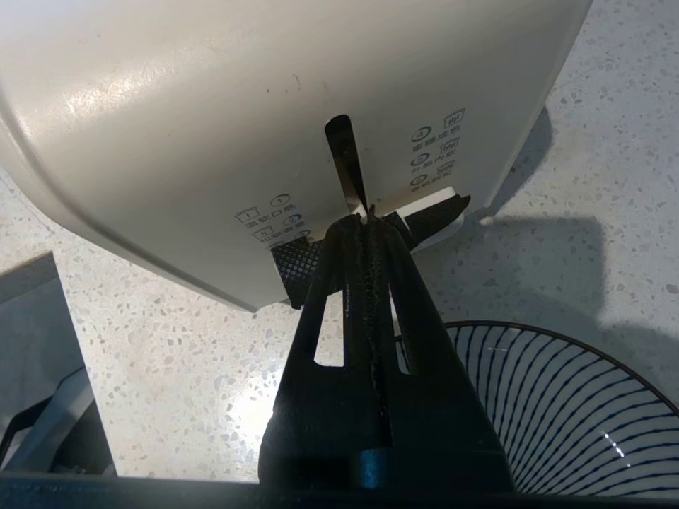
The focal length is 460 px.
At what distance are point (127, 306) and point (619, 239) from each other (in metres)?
0.248

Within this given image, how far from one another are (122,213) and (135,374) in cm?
16.9

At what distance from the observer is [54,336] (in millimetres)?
1094

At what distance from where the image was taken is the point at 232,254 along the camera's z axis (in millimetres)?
124

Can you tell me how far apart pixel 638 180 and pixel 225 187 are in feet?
0.705

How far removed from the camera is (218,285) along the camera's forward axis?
5.54 inches

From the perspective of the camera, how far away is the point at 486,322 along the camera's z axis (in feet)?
0.652

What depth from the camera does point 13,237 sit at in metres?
0.252

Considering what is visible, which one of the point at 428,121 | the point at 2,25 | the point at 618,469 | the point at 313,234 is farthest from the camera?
the point at 618,469

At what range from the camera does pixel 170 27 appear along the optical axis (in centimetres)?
7.4

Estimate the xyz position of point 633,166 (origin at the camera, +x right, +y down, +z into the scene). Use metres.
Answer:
(0.142, -0.043, 0.228)

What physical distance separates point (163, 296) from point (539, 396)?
0.189 metres

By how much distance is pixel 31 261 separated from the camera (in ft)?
0.818

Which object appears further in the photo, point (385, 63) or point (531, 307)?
point (531, 307)

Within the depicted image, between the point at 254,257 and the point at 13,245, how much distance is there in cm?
20.1

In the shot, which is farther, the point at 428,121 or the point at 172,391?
the point at 172,391

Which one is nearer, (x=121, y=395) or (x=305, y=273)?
(x=305, y=273)

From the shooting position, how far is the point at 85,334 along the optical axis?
23.6 cm

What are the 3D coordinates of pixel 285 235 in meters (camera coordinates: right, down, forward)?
(-0.015, -0.005, 0.126)

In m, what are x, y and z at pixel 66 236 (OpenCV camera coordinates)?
(-0.153, -0.010, 0.249)

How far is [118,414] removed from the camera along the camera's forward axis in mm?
226

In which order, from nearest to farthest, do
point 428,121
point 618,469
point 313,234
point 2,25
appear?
point 2,25 → point 428,121 → point 313,234 → point 618,469
